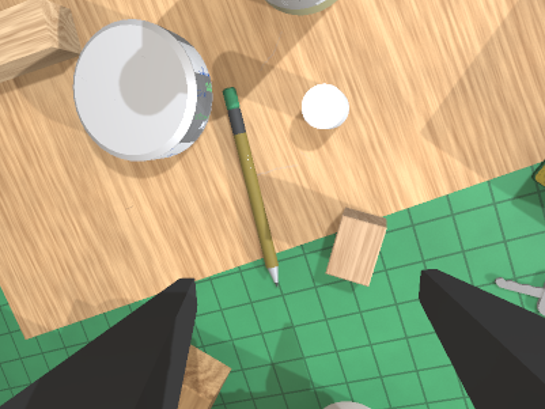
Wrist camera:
Input: How far does the can at [142, 91] lie from the point of view of this shot? (Unit: m)
Output: 0.273 meters
Input: Estimate the camera's range to the pen at [252, 181]. (Unit: m)
Output: 0.294 meters
Input: Estimate depth: the block at [356, 246]. (Unit: m)
Output: 0.264 meters
